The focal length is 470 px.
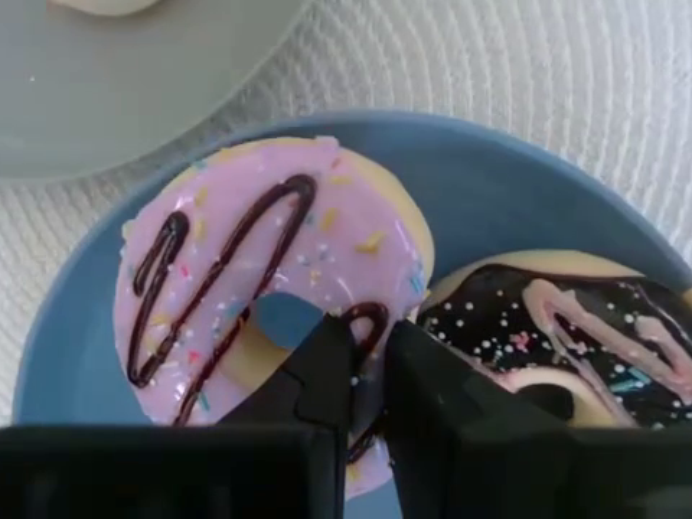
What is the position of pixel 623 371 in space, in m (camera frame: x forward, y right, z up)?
(0.102, 0.059, -0.024)

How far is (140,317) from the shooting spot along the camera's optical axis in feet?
0.329

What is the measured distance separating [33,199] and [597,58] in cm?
17.7

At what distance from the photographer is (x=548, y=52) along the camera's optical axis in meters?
0.136

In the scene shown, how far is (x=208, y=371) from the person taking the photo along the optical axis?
0.099 meters

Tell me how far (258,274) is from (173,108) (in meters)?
0.072

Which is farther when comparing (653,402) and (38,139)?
(38,139)

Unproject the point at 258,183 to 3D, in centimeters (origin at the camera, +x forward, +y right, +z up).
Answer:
(9.3, -1.8, 1.5)

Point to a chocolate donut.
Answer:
[584, 346]

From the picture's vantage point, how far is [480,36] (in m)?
0.136

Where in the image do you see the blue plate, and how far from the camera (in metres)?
[78,339], 0.137 metres

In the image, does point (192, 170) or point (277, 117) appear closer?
point (192, 170)

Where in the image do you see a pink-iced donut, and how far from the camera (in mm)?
(240, 247), 95 mm

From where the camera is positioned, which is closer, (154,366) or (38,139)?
(154,366)

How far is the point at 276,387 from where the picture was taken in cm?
6.8

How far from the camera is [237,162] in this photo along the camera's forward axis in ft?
0.311

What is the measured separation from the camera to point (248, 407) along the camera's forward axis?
62 mm

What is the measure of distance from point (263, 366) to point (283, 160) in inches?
1.77

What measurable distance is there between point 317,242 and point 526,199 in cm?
5.9

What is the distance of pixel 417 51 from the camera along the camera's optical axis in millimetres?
137
